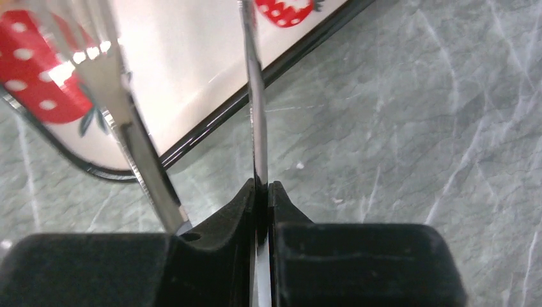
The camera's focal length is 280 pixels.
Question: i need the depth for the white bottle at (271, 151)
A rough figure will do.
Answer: No white bottle in view, so I can't say.

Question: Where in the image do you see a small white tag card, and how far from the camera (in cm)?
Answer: This image doesn't seem to have a small white tag card in it.

